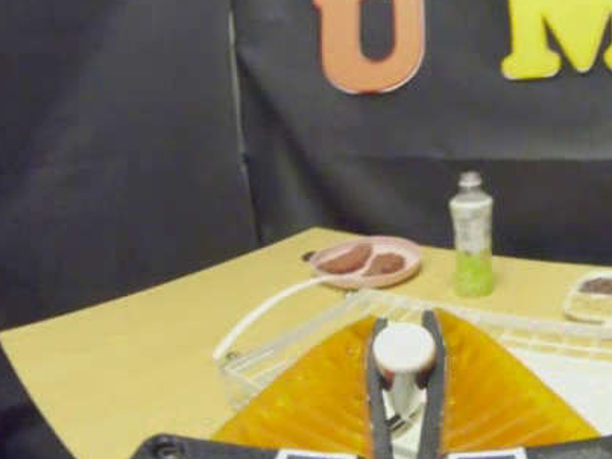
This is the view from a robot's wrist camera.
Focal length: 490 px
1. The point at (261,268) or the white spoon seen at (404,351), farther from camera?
the point at (261,268)
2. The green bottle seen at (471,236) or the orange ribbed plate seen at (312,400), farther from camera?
the green bottle
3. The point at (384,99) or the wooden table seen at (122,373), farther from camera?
the point at (384,99)
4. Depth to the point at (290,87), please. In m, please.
around 1.094 metres
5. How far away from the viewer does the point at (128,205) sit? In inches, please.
around 39.3 inches
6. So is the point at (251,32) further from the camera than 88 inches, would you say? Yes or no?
no
